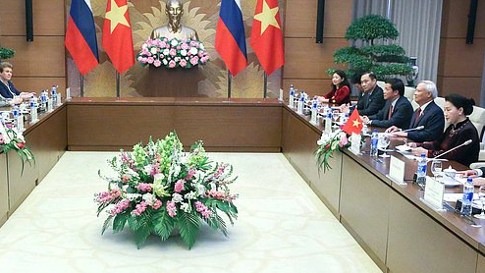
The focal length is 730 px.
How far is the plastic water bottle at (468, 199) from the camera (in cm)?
348.8
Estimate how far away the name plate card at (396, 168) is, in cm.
436.3
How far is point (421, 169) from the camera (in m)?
4.176
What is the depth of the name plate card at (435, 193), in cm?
372.5
